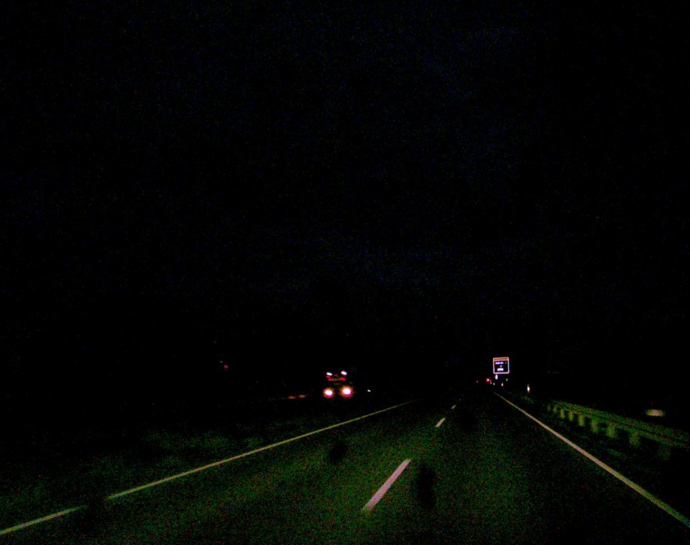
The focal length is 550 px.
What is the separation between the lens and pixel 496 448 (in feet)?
37.4

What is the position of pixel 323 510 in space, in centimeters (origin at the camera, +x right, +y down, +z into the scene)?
(-29, 279, 642)

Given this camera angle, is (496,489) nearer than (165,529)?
No

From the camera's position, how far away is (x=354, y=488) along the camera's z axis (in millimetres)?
7695

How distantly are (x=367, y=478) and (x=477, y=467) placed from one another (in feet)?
6.54

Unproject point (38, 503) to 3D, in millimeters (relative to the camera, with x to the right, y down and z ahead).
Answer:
(-3799, 2912, 7540)

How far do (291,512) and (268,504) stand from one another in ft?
2.09

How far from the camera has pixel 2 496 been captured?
7.61 metres

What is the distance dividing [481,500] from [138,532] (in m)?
3.83

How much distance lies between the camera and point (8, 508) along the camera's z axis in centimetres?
719

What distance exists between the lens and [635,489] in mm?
6399

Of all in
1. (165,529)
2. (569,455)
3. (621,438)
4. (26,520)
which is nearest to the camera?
(165,529)

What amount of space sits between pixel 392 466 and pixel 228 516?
3.92m

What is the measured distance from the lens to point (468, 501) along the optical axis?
6386 mm

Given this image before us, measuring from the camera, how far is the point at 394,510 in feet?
20.8

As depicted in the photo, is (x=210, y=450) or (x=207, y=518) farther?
(x=210, y=450)

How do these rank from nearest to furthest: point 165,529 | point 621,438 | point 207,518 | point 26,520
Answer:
point 165,529 < point 207,518 < point 26,520 < point 621,438

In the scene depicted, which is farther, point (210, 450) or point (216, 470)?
point (210, 450)

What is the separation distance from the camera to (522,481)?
7488 mm

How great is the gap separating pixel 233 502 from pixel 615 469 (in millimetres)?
5863

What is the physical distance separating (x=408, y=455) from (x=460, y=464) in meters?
1.83

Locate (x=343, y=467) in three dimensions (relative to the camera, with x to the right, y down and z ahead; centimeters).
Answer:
(-8, 344, 974)

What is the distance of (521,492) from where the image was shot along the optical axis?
6.72 m
